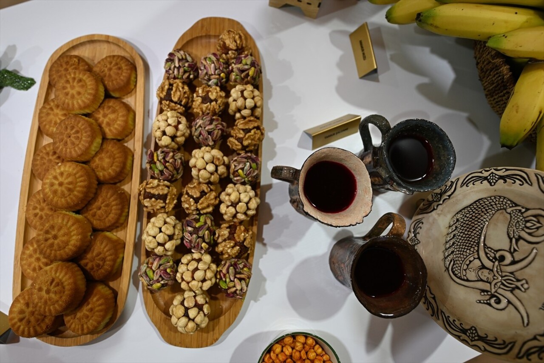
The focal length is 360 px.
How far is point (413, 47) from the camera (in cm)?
50.9
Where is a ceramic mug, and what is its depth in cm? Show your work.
Location: (381, 269)
Edges: (355, 237), (412, 309)
Size in the image = √((412 − 355)² + (309 − 237)²) = 92 px
True size ≈ 9.5 cm
Distance = focal length × true size ÷ size in the image = 360 × 9.5 ÷ 92 = 37.2 cm
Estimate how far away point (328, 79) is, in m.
0.497
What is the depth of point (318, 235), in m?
0.465
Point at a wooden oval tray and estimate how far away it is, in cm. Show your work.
Location: (165, 298)
Edges: (189, 347), (213, 17)
Size in the image = √((213 − 189)² + (347 − 17)²) = 331 px
True size ≈ 38.6 cm
Distance = focal length × true size ÷ size in the image = 360 × 38.6 ÷ 331 = 42.0 cm
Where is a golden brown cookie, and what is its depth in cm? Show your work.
Location: (58, 288)
Edges: (35, 308), (80, 269)
Size in the image = √((80 − 35)² + (308 − 269)²) = 60 px
True size ≈ 6.5 cm
Distance = focal length × true size ÷ size in the image = 360 × 6.5 ÷ 60 = 39.0 cm
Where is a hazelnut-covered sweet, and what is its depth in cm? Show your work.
Location: (162, 234)
Edges: (151, 250), (174, 216)
Size in the image = √((174 − 151)² + (250 − 216)²) = 41 px
True size ≈ 4.5 cm
Distance = focal length × true size ÷ size in the image = 360 × 4.5 ÷ 41 = 39.5 cm
